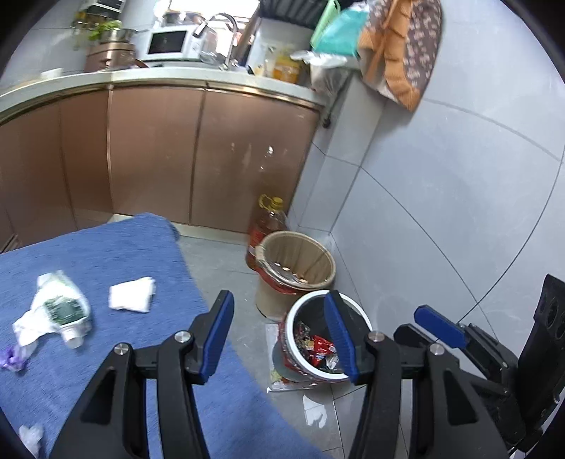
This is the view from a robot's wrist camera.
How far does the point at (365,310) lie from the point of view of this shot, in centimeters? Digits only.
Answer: 57.0
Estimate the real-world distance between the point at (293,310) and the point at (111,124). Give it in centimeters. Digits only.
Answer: 100.6
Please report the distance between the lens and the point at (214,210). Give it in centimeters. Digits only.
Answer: 96.1
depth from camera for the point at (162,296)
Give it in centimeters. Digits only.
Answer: 28.1
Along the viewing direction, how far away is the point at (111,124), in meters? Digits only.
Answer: 0.619
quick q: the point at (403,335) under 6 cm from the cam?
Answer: No.
